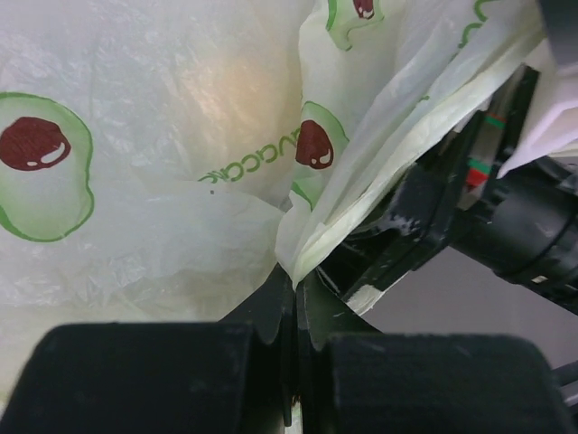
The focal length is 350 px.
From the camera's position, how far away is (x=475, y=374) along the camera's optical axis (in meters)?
0.03

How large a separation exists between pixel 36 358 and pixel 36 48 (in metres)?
0.24

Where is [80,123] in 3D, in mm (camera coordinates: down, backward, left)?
(-57, -213, 127)

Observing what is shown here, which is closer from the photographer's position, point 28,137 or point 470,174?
point 470,174

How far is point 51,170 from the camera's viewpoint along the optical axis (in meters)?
0.20

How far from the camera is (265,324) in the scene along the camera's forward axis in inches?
3.19

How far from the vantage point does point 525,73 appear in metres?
0.14

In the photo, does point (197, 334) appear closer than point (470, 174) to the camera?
Yes

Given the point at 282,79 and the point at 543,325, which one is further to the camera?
the point at 543,325

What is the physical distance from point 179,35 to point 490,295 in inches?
14.82

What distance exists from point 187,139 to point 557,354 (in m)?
0.48

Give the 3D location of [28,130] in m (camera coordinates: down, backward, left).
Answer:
(-0.050, -0.202, 0.150)

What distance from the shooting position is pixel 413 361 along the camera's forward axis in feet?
0.11

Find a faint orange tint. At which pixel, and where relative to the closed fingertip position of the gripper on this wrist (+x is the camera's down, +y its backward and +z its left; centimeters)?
(237, 82), offset (-11.2, -9.5, 3.7)

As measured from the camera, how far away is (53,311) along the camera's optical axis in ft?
0.64

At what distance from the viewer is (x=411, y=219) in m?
0.11

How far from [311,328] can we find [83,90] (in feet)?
0.70

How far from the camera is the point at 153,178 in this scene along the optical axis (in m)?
0.22
